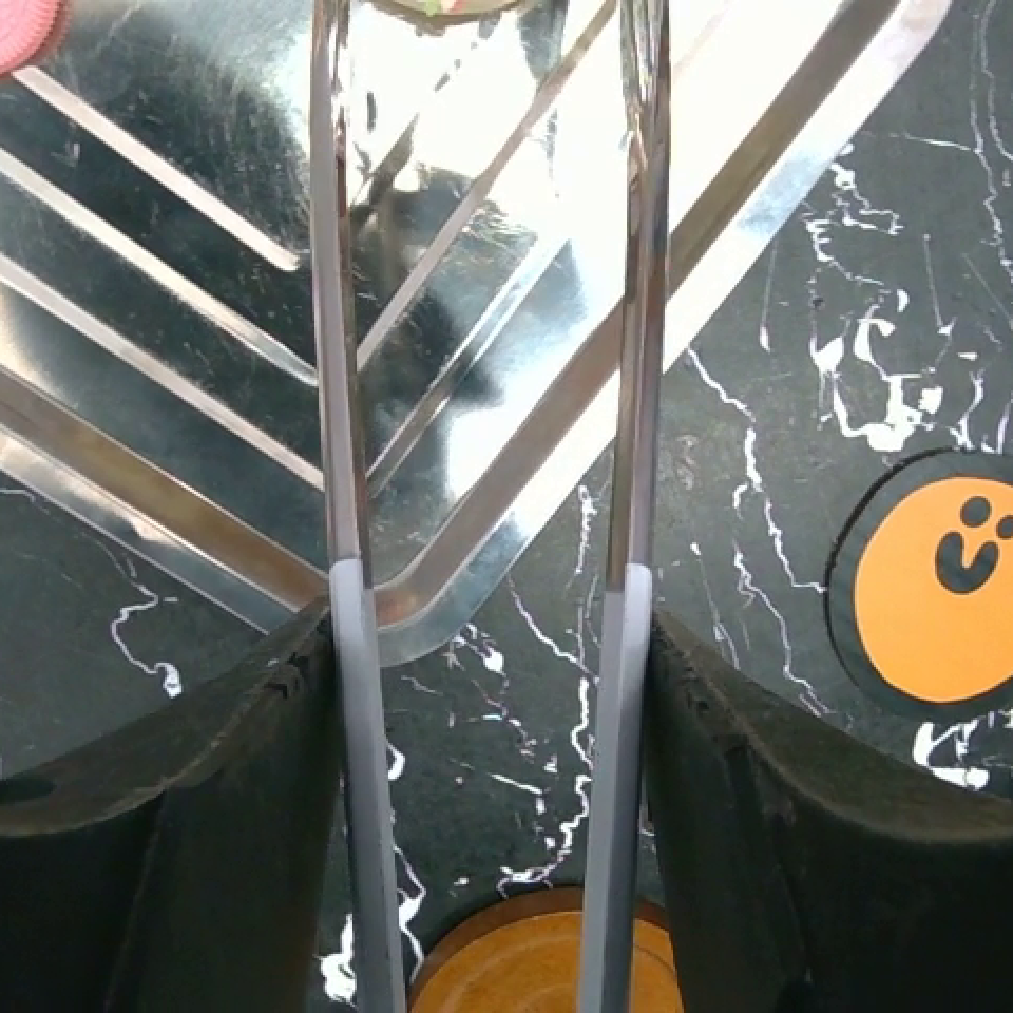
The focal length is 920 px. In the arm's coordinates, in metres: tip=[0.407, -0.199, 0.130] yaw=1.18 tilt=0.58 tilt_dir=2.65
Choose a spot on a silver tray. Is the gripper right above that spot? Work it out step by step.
Silver tray: pixel (15, 241)
Spot straight below the gripper: (468, 462)
Error right in the image ~ -0.115 m
Error up in the image ~ 0.059 m
Image right, in the arm's axes = (cos(yaw), sin(yaw)) = (cos(1.18), sin(1.18)) = (0.381, 0.925)
Image up, in the arm's axes = (-sin(yaw), cos(yaw)) = (-0.925, 0.381)
Move = error right * image right + error up * image up = -0.115 * (0.381, 0.925) + 0.059 * (-0.925, 0.381) = (-0.098, -0.084) m
New position = tip + move = (0.407, -0.199) + (-0.098, -0.084) = (0.309, -0.283) m
Distance to move = sqrt((-0.098)**2 + (-0.084)**2) = 0.129 m
Lined up (within 0.02 m)? 0.129 >= 0.02, so no
